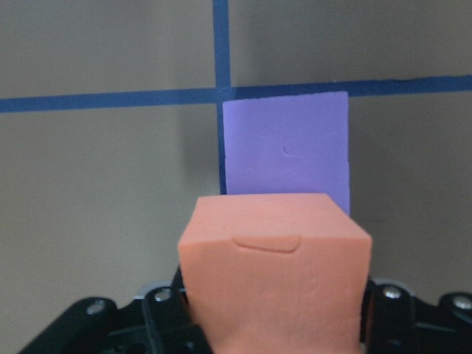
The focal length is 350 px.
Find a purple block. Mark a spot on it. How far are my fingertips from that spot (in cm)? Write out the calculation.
Where the fingertips would meet: at (266, 259), depth ~ 15.9 cm
Purple block: at (286, 147), depth ~ 16.6 cm
Forward = object depth - fingertip depth = 16.6 - 15.9 = 0.7 cm
Right of the fingertips ~ 1.0 cm
Down from the fingertips ~ -5.2 cm
Straight-line distance = sqrt(forward**2 + right**2 + down**2) = sqrt(0.7**2 + 1.0**2 + (-5.2)**2) = 5.3 cm
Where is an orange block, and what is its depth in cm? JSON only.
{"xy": [273, 273], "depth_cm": 11.0}
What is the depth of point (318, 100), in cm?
16.2
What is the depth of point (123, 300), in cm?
25.5
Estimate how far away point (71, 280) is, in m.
0.256
